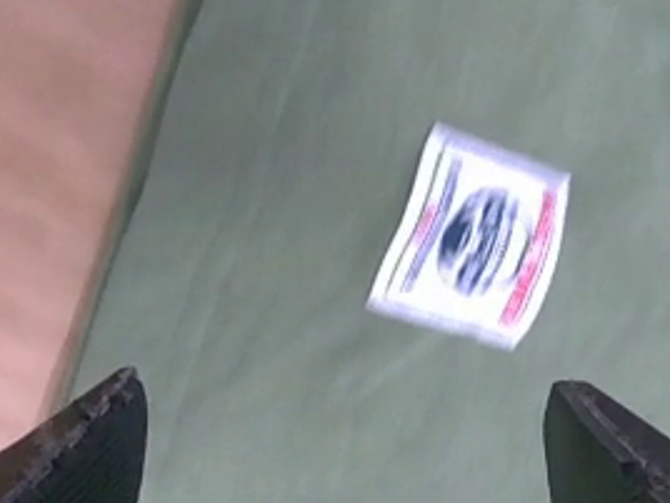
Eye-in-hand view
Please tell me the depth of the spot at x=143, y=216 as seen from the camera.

Roughly 7.6 in from the viewpoint.

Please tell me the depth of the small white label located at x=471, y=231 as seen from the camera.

Roughly 8.6 in from the viewpoint.

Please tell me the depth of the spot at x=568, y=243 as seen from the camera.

Roughly 9.0 in from the viewpoint.

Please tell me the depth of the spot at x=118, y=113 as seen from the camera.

Roughly 7.3 in from the viewpoint.

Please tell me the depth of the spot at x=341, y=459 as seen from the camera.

Roughly 8.7 in from the viewpoint.

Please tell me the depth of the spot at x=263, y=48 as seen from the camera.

Roughly 7.6 in from the viewpoint.

